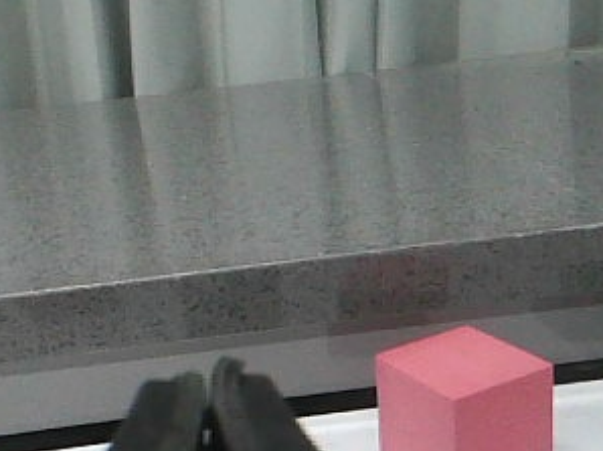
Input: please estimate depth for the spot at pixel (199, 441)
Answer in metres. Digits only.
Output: 0.099
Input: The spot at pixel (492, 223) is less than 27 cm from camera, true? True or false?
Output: False
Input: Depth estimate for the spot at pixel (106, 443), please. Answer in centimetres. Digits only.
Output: 56.5
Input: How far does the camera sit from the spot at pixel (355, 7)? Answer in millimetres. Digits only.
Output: 1191
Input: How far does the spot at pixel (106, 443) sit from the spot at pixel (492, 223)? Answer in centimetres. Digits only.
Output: 25.4
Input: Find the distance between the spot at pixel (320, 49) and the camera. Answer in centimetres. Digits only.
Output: 121.9
